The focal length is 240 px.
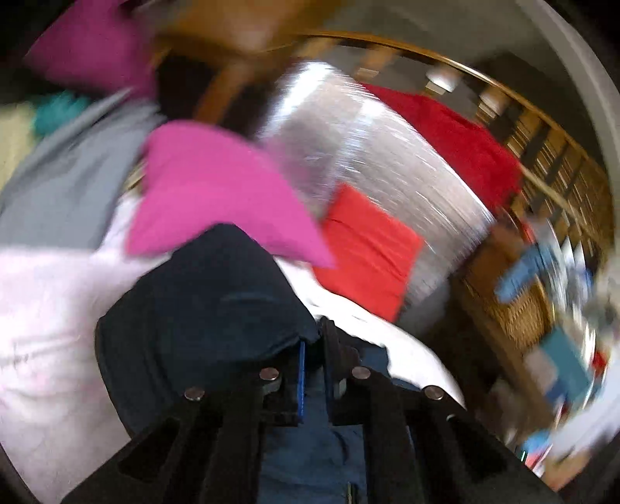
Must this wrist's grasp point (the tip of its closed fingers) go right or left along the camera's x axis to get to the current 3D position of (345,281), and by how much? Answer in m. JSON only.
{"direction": "right", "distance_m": 0.099}

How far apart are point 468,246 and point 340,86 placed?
2.716 feet

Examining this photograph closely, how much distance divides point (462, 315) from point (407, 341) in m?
0.538

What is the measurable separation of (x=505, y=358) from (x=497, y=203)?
63.2 cm

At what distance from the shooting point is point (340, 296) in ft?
2.219

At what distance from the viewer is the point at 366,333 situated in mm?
544

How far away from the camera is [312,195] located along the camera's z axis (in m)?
0.840

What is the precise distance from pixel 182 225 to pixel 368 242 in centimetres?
58.2

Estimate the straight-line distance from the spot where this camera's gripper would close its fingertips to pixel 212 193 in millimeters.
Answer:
261

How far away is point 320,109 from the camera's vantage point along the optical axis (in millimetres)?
707

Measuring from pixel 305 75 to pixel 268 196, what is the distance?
613 mm

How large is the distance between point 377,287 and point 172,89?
90.0 cm

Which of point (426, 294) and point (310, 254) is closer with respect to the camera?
point (310, 254)

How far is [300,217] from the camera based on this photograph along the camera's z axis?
0.427 meters

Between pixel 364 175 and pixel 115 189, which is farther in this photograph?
pixel 364 175

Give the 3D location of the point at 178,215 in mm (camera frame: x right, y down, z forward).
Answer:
(-173, -62, 271)

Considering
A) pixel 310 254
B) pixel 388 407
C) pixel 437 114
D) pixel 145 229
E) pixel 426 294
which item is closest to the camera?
pixel 388 407

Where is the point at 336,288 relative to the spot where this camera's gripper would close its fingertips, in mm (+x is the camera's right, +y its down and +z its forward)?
(73, 37, 545)

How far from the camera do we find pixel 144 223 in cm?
24.3

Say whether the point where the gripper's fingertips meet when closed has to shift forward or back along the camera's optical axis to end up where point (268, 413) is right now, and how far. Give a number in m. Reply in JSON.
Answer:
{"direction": "back", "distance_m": 0.069}

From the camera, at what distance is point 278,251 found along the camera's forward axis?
406mm

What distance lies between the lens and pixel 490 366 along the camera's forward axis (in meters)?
0.731

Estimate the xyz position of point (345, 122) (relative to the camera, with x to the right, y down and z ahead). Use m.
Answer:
(0.120, -0.492, 0.722)

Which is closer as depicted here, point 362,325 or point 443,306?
point 362,325

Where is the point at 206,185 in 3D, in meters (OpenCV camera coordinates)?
(-0.149, -0.111, 0.303)

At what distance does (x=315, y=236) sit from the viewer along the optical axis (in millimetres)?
452

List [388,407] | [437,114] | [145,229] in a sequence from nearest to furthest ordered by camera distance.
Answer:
[388,407] → [145,229] → [437,114]
